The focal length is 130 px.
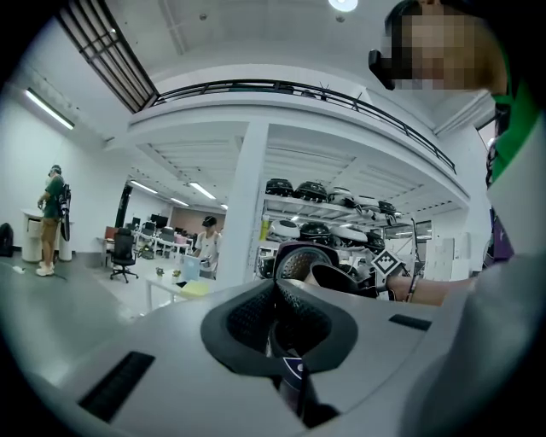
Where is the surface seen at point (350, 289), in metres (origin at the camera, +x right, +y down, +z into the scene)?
(0.242, 0.229, 0.340)

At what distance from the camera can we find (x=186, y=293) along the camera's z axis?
1.09 m

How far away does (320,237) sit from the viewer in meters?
1.12

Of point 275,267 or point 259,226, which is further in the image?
point 259,226

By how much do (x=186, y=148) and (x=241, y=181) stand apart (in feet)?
6.76

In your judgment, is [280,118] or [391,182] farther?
[391,182]

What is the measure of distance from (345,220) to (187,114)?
263.7cm

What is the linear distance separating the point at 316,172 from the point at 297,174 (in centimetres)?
43.3

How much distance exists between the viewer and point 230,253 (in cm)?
96.0

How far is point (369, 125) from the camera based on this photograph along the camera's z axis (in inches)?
46.46

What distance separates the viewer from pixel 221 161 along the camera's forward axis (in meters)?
2.52

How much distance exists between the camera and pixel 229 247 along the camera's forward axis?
967mm

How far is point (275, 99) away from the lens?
1158 millimetres

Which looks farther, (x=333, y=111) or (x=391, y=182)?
(x=391, y=182)

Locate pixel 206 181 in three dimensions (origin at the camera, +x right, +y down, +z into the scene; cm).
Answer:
(-207.8, -110.6, 363.9)

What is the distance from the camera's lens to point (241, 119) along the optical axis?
1204mm

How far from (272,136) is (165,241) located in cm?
521.5

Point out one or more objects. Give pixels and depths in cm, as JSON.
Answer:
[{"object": "table", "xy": [164, 284], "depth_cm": 111.7}]
